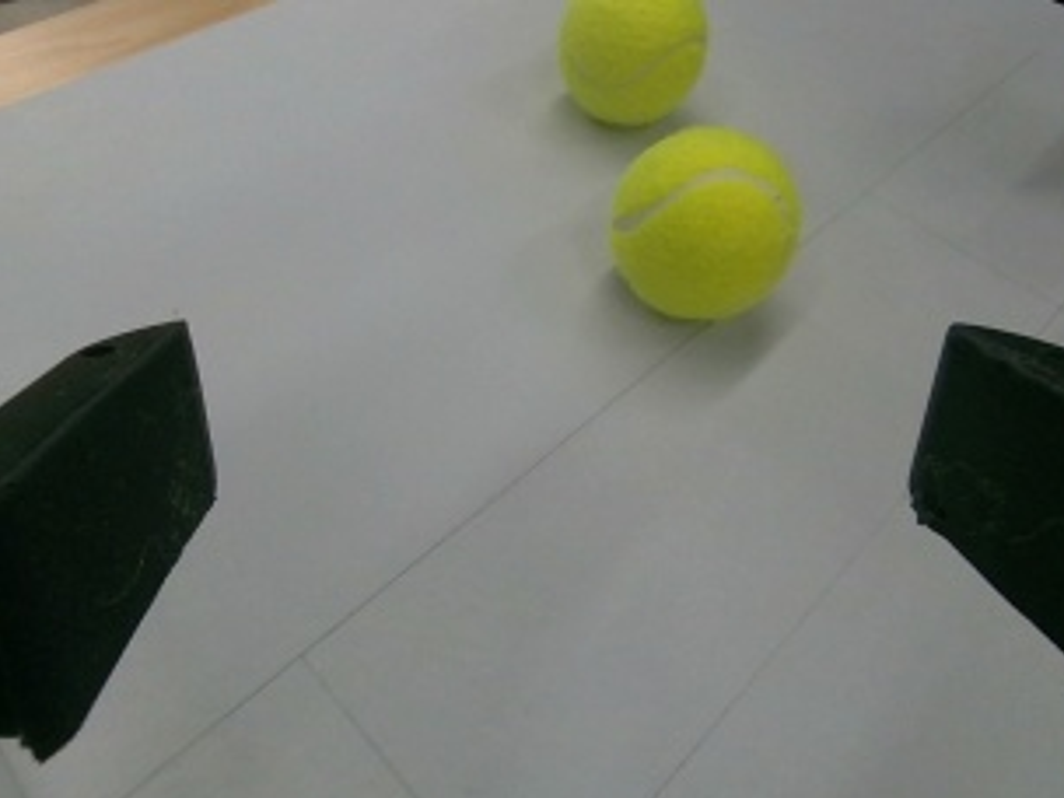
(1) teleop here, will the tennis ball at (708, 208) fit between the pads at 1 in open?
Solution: No.
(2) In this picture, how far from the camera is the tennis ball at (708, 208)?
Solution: Estimated at 0.242 m.
